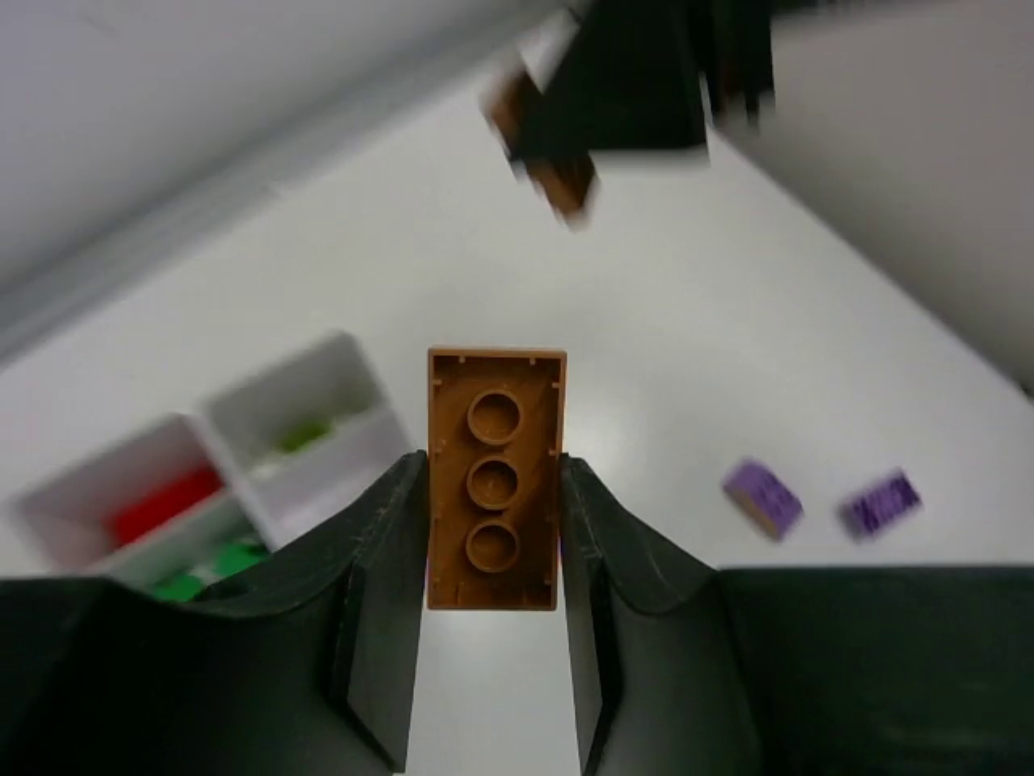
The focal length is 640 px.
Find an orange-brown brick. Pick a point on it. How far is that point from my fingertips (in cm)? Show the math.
Where the fingertips would meet: at (494, 467), depth ~ 14.9 cm
Orange-brown brick: at (496, 479), depth ~ 14.3 cm
Forward = object depth - fingertip depth = 14.3 - 14.9 = -0.6 cm
Right of the fingertips ~ 0.1 cm
Down from the fingertips ~ 0.2 cm
Distance = sqrt(forward**2 + right**2 + down**2) = sqrt((-0.6)**2 + 0.1**2 + 0.2**2) = 0.6 cm
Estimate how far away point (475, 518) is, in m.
0.143
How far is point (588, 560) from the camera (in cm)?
8.4
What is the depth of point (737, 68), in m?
0.203
